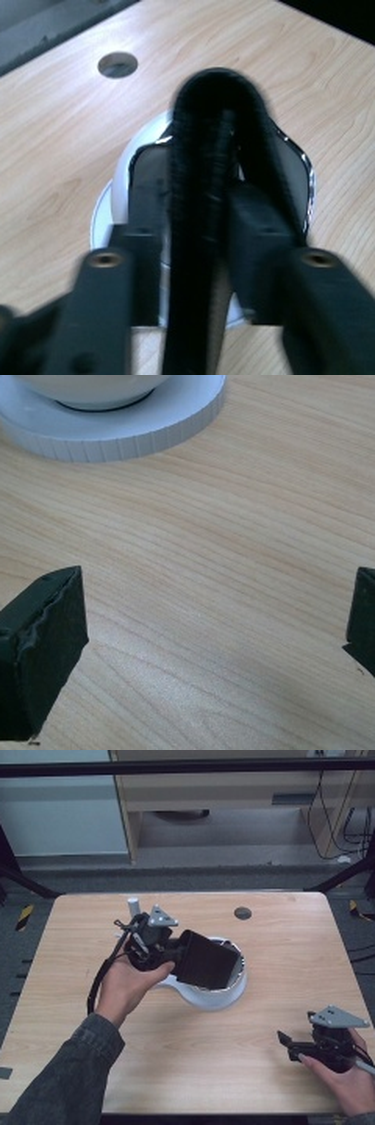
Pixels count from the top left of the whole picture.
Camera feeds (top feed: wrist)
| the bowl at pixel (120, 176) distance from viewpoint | 8.0 inches |
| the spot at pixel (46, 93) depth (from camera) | 14.9 inches |
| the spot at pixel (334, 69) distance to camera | 16.5 inches |
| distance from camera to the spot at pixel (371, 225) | 12.2 inches |
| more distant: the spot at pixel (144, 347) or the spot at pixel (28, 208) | The spot at pixel (28, 208) |
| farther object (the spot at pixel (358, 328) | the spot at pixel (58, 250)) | The spot at pixel (58, 250) |
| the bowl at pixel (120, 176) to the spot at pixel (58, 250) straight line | 4.7 inches |
